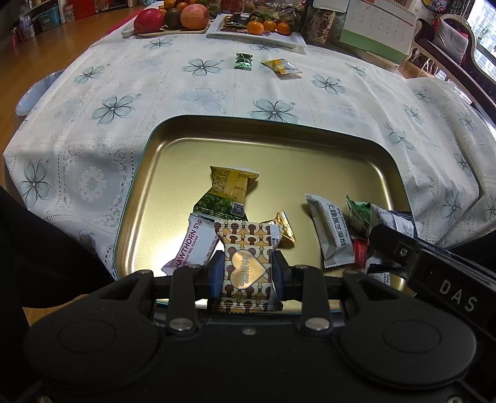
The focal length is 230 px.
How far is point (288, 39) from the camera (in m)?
0.510
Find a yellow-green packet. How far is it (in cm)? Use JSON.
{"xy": [229, 192], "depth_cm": 21.4}
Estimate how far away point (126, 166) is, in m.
0.267
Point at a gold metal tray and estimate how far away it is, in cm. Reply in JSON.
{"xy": [148, 173], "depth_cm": 23.5}
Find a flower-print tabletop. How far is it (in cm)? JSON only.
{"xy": [92, 130], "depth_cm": 26.5}
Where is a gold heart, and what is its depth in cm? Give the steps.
Location: (246, 263)
Edge pixels: (230, 280), (255, 257)
Apparent span = √((255 - 230)² + (280 - 257)²) = 34 px
Actual span ≈ 2.1 cm
Depth = focal length · actual span / apparent span = 230 · 2.1 / 34 = 14.2 cm
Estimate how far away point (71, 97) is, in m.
0.300
